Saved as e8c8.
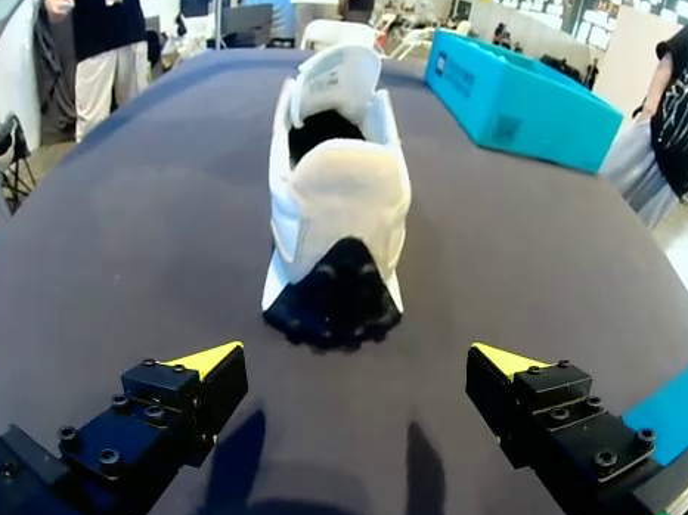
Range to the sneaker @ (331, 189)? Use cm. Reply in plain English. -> Roughly 13.2 centimeters.
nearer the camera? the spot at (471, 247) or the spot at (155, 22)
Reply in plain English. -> Going with the spot at (471, 247).
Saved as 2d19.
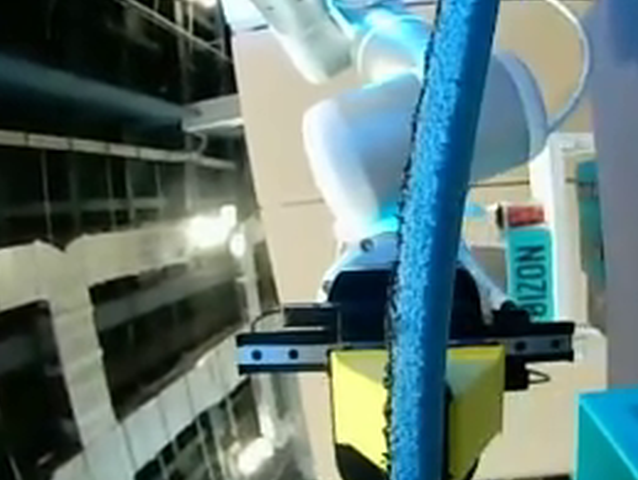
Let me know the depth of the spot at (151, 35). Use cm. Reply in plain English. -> 632.9 centimeters.
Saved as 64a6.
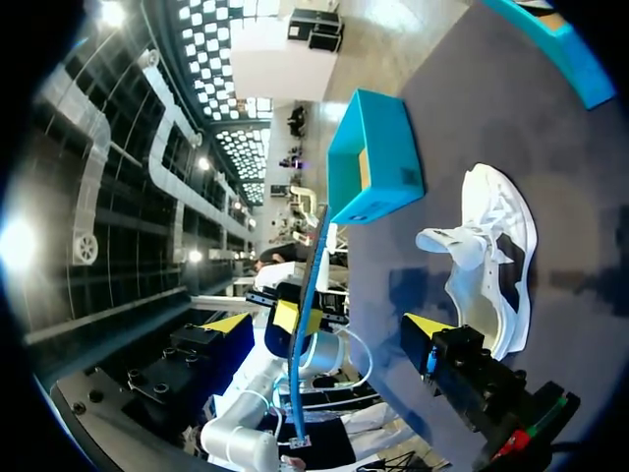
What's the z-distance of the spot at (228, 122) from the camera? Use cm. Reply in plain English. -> 608.4 centimeters or so.
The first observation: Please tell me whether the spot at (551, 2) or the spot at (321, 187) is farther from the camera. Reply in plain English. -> The farther one is the spot at (551, 2).
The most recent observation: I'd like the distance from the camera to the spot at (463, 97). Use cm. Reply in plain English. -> It's roughly 26.1 centimeters from the lens.
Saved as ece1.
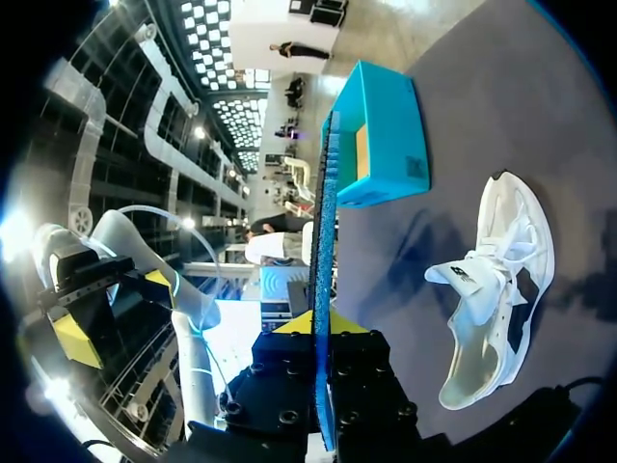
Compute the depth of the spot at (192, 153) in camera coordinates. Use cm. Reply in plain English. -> Around 566.7 centimeters.
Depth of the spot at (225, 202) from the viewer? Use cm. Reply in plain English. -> Maybe 696.0 centimeters.
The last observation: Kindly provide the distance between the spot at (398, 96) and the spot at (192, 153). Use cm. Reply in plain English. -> Around 761.6 centimeters.
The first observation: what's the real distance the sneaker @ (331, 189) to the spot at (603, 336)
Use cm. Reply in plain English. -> Just about 27.7 centimeters.
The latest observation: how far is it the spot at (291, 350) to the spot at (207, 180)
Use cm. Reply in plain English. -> Approximately 805.8 centimeters.
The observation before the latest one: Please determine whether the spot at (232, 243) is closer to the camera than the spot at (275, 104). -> no
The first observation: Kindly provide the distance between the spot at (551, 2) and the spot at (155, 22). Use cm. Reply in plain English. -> It's about 650.7 centimeters.
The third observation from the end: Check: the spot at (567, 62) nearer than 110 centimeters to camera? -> no
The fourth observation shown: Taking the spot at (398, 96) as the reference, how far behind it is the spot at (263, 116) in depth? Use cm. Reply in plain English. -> Something like 567.3 centimeters.
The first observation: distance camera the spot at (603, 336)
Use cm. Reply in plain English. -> Approximately 20.7 centimeters.
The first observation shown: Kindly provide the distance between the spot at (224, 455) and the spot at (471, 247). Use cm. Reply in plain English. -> About 25.5 centimeters, straight-line.
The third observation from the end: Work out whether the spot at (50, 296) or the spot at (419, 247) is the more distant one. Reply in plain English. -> Looks like the spot at (50, 296).
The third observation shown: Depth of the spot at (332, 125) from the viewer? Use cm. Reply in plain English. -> The camera is 396.8 centimeters from the spot at (332, 125).
